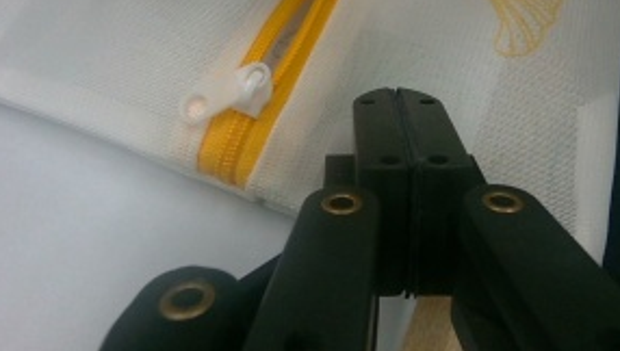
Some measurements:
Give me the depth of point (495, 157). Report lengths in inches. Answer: In camera coordinates, point (495, 157) has a depth of 4.3 in.
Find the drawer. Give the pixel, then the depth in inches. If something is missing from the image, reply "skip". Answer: skip
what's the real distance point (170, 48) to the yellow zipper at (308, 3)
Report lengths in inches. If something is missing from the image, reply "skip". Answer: Point (170, 48) and the yellow zipper at (308, 3) sit about 1.5 in from each other.
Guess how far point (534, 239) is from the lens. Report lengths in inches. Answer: The distance between the lens and point (534, 239) is 2.1 in.
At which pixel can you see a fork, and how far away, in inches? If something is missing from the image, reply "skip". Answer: skip
